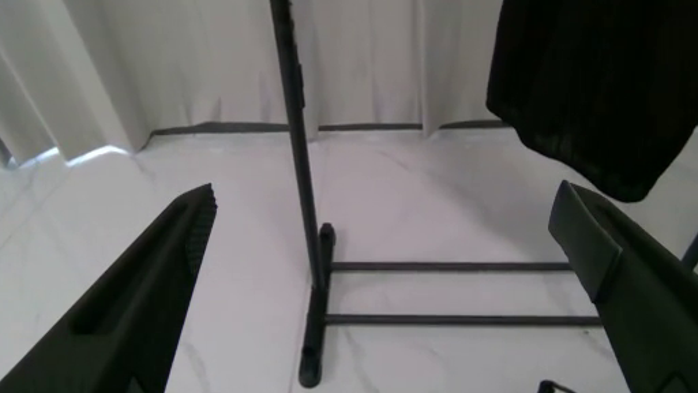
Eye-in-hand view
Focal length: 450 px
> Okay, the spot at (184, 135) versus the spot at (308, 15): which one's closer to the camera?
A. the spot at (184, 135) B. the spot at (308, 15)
B. the spot at (308, 15)
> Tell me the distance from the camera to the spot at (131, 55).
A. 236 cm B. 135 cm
B. 135 cm
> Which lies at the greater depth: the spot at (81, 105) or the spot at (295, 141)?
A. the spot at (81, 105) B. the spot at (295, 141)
A. the spot at (81, 105)
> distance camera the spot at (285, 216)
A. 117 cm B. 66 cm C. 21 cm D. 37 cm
A. 117 cm
